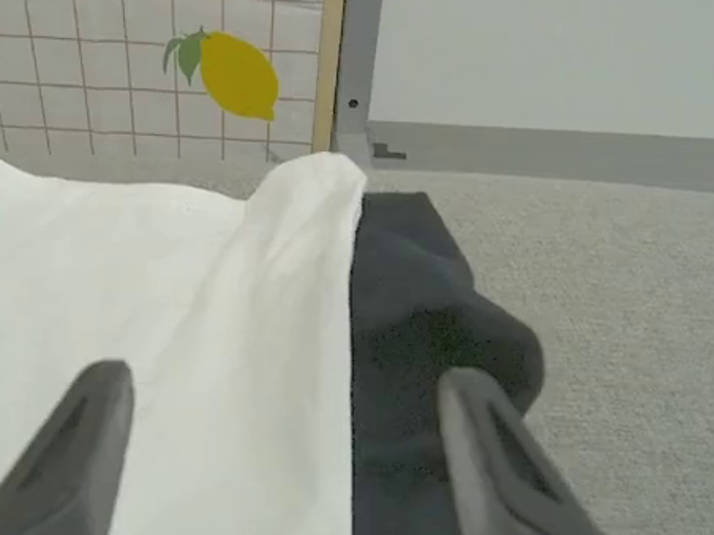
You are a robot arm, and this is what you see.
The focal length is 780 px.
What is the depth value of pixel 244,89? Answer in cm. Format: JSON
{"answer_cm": 82.5}
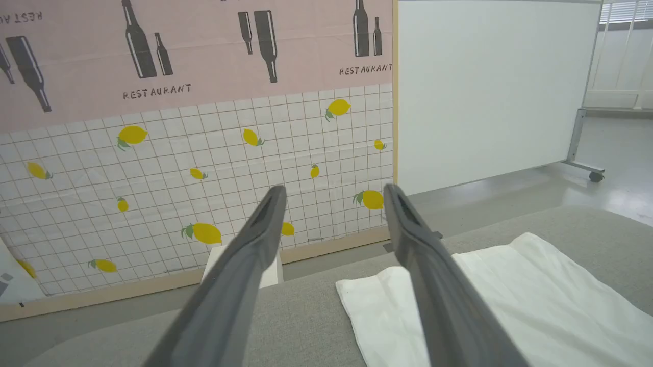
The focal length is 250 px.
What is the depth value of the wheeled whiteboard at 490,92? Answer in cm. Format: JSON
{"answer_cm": 108.7}
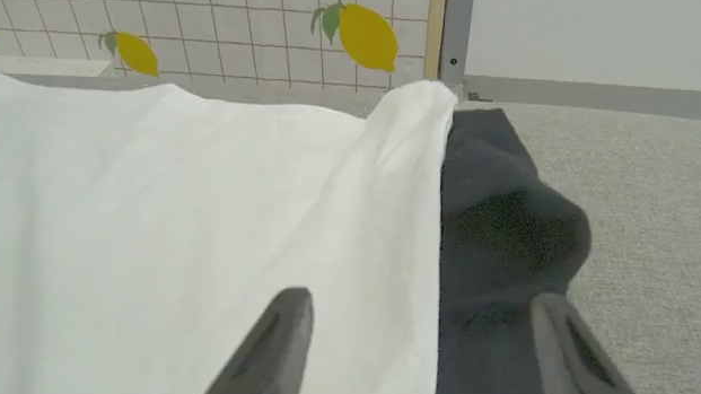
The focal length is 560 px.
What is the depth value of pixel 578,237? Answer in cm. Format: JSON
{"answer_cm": 15.4}
